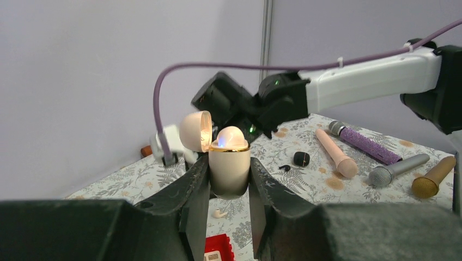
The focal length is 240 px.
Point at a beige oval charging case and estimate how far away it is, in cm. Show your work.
Pixel: (228, 162)
Opposite edges: (195, 112), (245, 191)
Size in the image = √((245 − 195)² + (191 − 112)²) = 93 px
True size ≈ 4.9 cm
Depth = focal length × true size / size in the image = 240 × 4.9 / 93 = 12.6 cm
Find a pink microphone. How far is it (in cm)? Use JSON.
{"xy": [345, 164], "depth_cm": 60.7}
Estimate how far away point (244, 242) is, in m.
0.452
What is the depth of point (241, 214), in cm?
51.2
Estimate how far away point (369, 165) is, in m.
0.663
